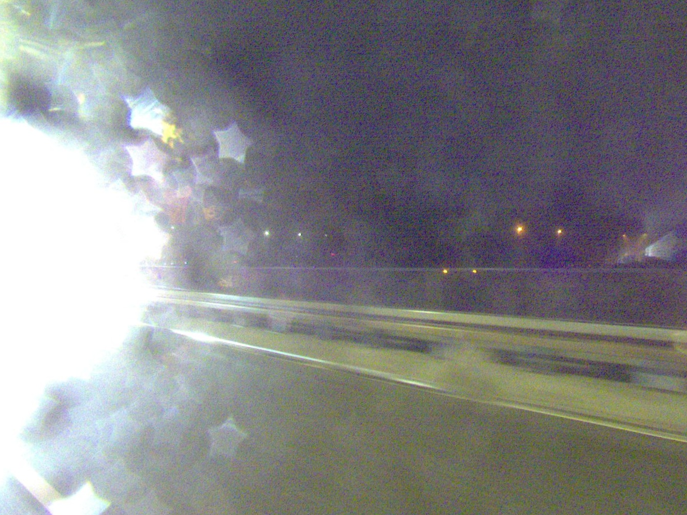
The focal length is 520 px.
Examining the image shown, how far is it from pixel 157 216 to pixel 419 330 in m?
78.1

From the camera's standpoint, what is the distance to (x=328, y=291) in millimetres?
12880

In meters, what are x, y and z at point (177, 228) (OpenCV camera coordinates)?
(-22.04, -3.76, 70.90)

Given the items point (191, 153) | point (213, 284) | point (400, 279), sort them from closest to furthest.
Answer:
1. point (191, 153)
2. point (400, 279)
3. point (213, 284)

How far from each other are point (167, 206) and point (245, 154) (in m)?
82.8

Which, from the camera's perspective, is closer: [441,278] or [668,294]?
[668,294]

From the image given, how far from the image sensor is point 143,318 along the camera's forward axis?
1390cm

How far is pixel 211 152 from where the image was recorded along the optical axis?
9.49ft

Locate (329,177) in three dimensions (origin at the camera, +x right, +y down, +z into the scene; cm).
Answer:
(-7, -38, 249)

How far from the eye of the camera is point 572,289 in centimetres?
835

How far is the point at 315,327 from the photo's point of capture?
10343 millimetres

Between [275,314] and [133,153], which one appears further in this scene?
[275,314]

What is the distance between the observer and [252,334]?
10.2 metres

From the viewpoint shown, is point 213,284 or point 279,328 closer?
point 279,328

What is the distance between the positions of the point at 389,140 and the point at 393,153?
0.09m

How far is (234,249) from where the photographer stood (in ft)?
262

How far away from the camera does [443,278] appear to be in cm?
1006

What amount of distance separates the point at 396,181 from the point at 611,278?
22.3 ft

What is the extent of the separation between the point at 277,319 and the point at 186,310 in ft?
13.3

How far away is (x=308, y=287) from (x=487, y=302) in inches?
221

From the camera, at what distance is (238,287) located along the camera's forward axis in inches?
655

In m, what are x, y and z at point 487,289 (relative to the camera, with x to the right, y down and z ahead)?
(2.69, 0.59, 9.46)

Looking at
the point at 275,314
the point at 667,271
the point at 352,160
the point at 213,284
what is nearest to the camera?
the point at 352,160
